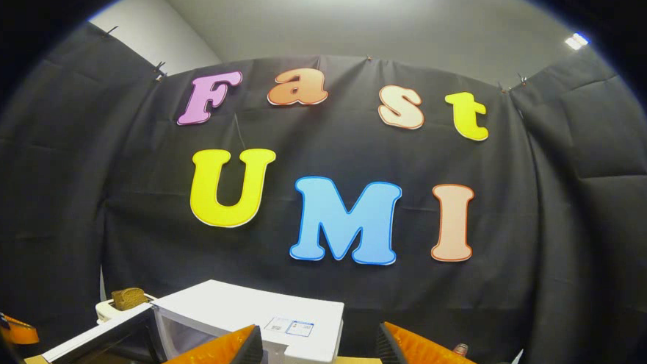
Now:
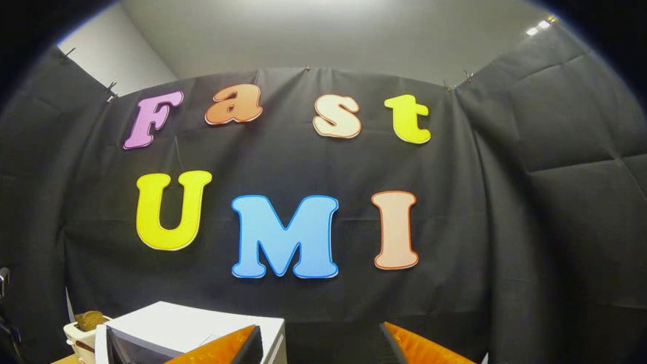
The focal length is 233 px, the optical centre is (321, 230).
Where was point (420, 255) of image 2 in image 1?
[474, 249]
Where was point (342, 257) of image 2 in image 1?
[401, 245]
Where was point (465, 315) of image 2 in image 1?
[509, 312]
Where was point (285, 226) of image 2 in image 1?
[348, 210]
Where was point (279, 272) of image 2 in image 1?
[338, 256]
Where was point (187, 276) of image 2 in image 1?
[242, 255]
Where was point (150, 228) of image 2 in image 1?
[205, 204]
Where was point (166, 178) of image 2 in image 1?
[226, 154]
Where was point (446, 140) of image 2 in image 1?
[502, 140]
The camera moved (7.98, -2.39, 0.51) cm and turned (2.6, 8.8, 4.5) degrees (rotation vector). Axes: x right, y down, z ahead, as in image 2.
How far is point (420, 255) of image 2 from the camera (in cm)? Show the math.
Match in image 1: (474, 249)
Lens distortion: too large to triangulate
Estimated depth ≈ 69.3 cm
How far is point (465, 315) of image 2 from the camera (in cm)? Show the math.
Match in image 1: (509, 312)
Lens distortion: too large to triangulate
Estimated depth ≈ 64.8 cm
